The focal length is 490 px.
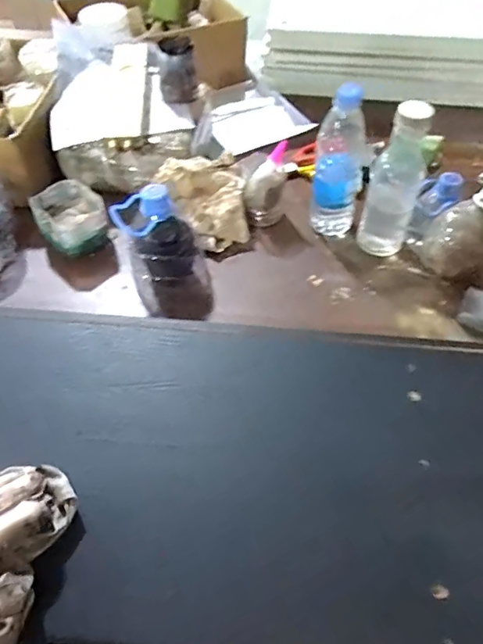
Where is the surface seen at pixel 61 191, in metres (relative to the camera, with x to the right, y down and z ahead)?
(-0.261, -0.190, 0.716)

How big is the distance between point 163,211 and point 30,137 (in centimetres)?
25.4

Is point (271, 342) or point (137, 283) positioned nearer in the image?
point (271, 342)

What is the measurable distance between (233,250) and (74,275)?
8.95 inches

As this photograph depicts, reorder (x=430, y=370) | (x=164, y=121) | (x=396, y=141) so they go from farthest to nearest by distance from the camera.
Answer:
1. (x=164, y=121)
2. (x=396, y=141)
3. (x=430, y=370)

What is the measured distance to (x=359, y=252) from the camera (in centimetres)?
71.2

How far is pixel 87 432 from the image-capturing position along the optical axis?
43.8cm

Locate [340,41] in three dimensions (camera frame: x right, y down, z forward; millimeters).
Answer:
(163, -464, 814)

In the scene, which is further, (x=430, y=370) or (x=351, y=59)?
(x=351, y=59)

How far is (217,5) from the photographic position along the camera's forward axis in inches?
40.63

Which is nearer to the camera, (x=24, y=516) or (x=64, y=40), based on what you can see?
(x=24, y=516)

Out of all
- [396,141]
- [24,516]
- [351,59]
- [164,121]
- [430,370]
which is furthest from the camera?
[351,59]

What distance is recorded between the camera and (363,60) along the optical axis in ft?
2.797

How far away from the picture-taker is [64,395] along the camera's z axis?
0.468 metres

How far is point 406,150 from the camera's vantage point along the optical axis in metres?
0.604

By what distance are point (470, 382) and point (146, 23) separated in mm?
934

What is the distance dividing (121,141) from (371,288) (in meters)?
0.394

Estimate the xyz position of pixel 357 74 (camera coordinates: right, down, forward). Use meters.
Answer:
(0.207, -0.441, 0.879)

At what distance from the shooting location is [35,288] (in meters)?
0.670

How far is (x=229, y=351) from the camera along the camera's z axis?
1.578ft

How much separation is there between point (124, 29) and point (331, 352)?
722mm

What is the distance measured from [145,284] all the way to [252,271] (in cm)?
14.9

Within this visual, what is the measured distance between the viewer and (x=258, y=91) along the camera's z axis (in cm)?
96.8
